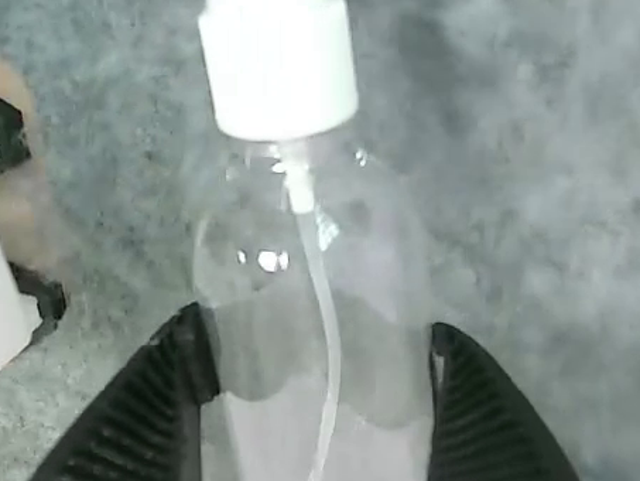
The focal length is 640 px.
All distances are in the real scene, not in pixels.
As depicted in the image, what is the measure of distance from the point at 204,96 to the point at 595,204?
96 mm

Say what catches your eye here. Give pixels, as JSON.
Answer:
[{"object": "clear bottle", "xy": [304, 304]}]

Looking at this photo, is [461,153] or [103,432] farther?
[461,153]

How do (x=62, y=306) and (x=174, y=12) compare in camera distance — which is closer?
(x=174, y=12)

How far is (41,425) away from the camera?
0.224 metres

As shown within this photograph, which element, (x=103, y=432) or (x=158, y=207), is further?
(x=158, y=207)

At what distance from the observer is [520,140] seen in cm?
14.2

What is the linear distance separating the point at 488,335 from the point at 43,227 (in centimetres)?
12.8

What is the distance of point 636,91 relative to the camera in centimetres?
13.2

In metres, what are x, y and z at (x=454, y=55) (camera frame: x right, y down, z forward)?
(0.029, -0.040, 0.137)

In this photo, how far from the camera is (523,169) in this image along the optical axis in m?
0.145

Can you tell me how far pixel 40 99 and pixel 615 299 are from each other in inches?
6.06

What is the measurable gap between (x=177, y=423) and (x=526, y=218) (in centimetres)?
9.3

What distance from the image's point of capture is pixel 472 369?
4.49 inches

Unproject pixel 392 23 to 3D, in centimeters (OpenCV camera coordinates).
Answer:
(1.6, -4.7, 13.7)

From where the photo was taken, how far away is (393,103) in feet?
0.477

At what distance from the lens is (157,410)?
0.339ft

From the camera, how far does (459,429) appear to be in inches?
3.94
